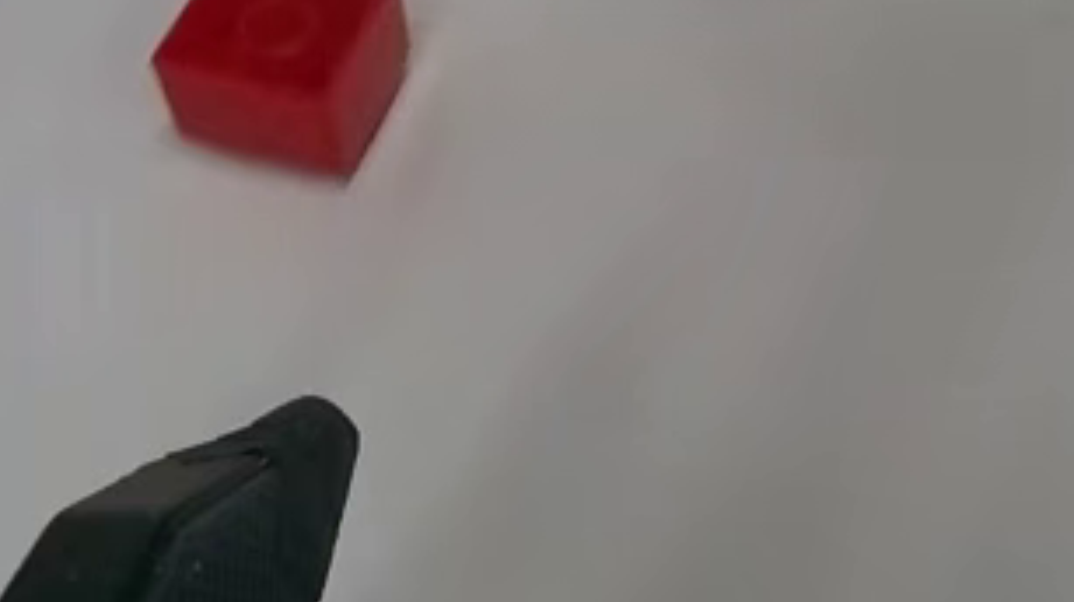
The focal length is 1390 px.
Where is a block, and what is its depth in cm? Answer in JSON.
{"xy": [278, 47], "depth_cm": 22.9}
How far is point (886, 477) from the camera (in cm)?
20.8
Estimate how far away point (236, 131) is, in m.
0.237
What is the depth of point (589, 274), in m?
0.230
